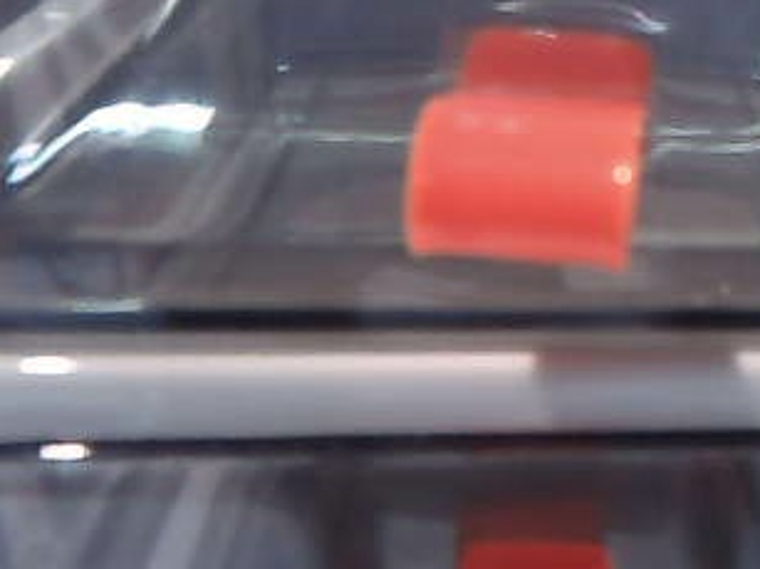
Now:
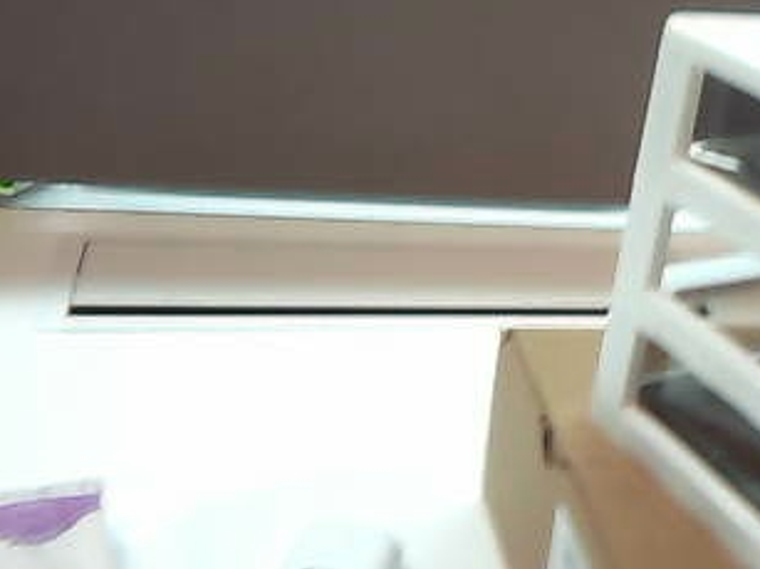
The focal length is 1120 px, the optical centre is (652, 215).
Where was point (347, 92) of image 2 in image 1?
hidden
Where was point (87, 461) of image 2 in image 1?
out of view
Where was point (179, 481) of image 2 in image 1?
out of view
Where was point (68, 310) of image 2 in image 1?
out of view
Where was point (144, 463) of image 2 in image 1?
out of view
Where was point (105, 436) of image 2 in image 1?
out of view
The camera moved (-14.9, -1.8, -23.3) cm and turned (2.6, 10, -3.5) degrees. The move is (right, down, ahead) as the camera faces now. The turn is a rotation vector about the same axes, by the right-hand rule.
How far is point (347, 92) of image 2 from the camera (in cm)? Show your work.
In image 1: hidden, so can't triangulate
Depth by eye ≈ 71.6 cm
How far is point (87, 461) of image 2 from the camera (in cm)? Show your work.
In image 1: out of view, so can't triangulate
Depth by eye ≈ 50.4 cm
